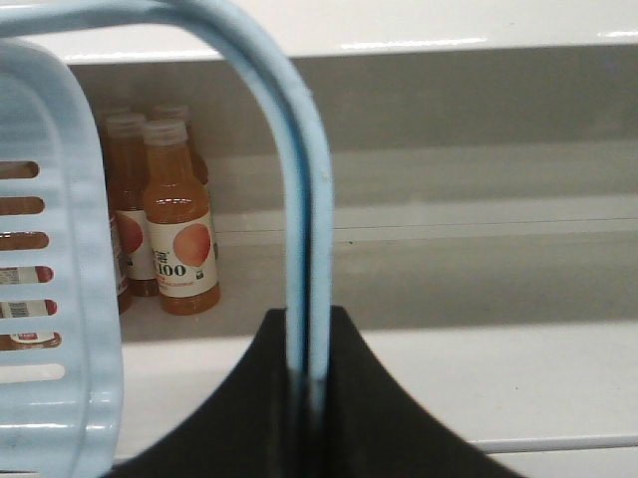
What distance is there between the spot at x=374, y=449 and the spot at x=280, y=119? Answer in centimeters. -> 5.7
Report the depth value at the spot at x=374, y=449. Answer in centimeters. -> 6.2
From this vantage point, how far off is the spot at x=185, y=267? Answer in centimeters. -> 52.8
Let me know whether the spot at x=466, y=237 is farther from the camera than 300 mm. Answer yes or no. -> Yes
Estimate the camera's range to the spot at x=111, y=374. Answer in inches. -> 9.5
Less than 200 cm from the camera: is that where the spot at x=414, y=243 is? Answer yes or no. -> Yes
